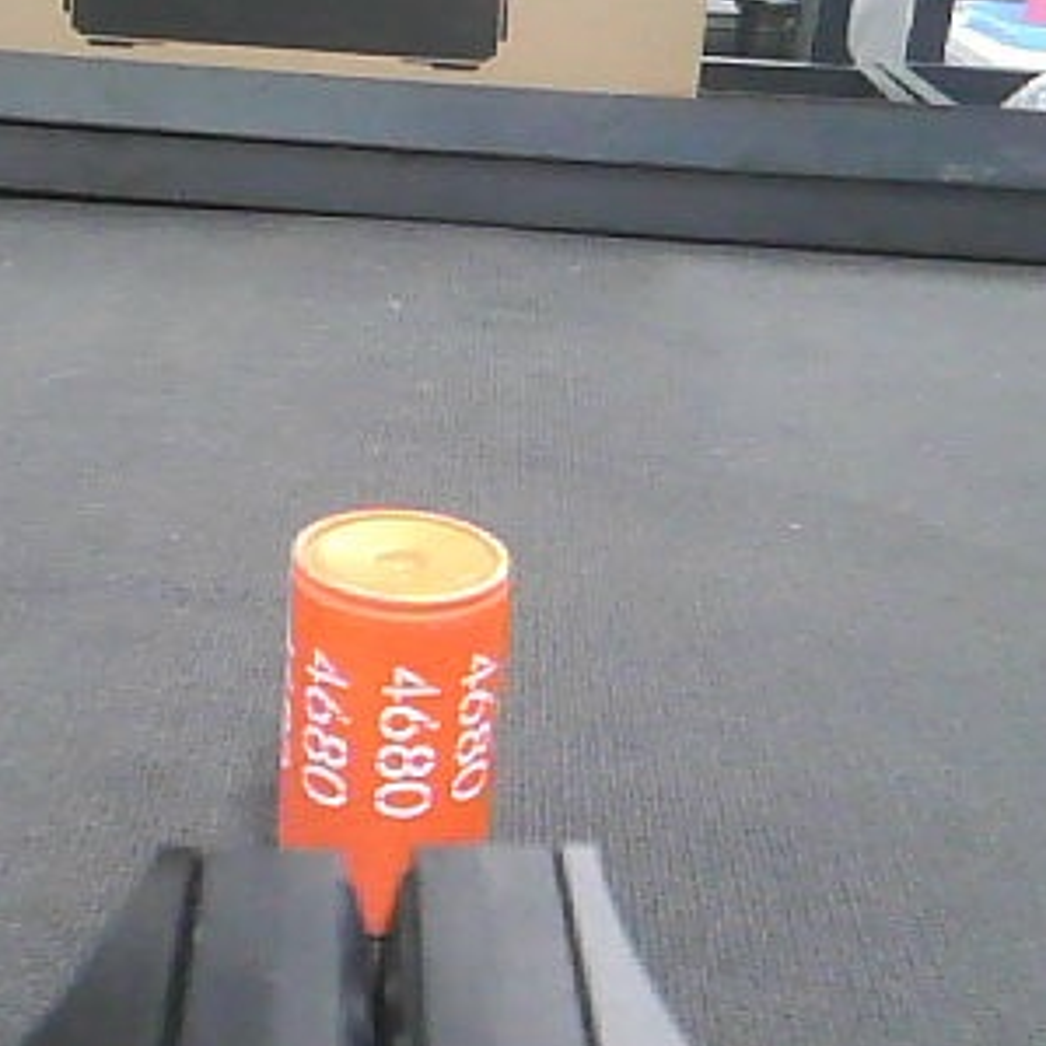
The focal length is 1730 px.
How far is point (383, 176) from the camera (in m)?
0.945
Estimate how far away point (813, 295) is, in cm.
86.3
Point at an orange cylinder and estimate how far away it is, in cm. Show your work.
Position in the image: (397, 641)
Edge pixels: (286, 715), (495, 727)
Size in the image = √((495 − 286)² + (727 − 715)²) = 209 px
Actual size ≈ 4.4 cm
Distance from the camera = focal length × actual size / size in the image = 1730 × 4.4 / 209 = 36.4 cm
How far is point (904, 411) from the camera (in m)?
0.710
